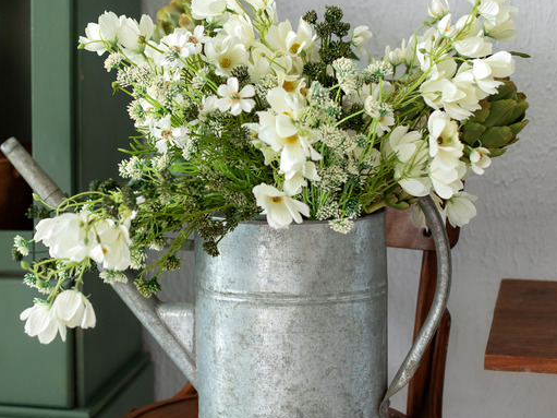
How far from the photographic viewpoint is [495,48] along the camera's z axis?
126 centimetres

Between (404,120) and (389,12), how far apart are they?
24.1 inches

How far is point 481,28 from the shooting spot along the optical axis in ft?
2.19

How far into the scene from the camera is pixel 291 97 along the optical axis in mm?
583

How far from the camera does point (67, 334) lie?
3.42 feet

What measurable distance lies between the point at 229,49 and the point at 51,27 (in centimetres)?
46

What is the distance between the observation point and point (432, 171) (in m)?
0.61

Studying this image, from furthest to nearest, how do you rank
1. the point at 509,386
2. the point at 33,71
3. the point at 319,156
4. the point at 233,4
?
the point at 509,386
the point at 33,71
the point at 233,4
the point at 319,156

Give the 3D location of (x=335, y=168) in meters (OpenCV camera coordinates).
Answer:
(0.05, -0.03, 0.61)

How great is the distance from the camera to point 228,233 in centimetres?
68

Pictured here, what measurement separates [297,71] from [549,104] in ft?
2.32

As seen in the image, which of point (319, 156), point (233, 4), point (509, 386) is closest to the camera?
point (319, 156)

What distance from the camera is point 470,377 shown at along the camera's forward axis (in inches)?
51.0

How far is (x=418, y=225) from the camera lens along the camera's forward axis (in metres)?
0.78

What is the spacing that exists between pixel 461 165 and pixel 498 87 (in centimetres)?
11

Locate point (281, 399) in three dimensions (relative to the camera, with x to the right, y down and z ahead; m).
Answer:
(0.00, 0.18, 0.67)

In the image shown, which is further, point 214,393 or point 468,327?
point 468,327

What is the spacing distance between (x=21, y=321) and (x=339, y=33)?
0.67 meters

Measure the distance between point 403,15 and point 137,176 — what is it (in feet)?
2.44

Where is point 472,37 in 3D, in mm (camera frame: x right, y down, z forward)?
(176, -155, 644)

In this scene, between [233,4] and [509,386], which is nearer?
[233,4]

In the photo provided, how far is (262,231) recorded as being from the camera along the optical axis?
0.66 meters
